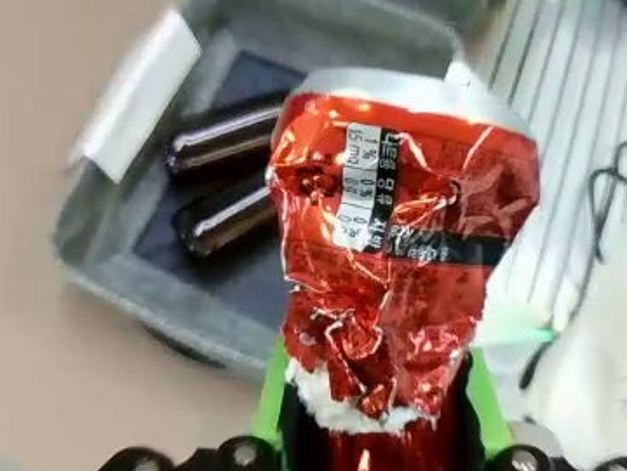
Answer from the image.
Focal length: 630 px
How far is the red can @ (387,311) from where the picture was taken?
The red can @ (387,311) sits about 4.5 in away.
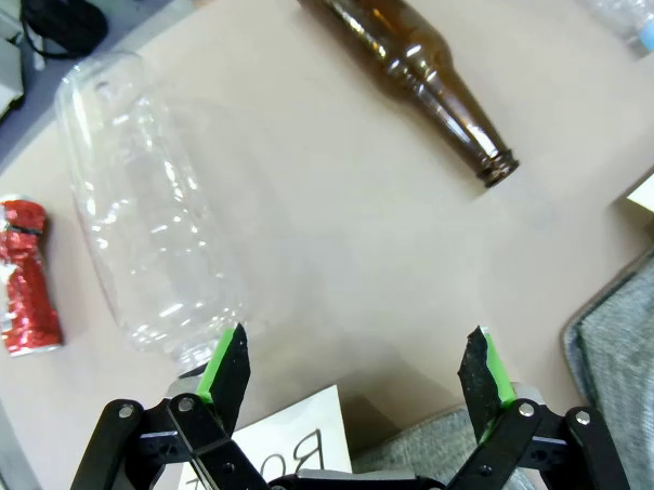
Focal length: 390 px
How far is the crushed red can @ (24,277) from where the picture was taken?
The crushed red can @ (24,277) sits about 10.3 in away.
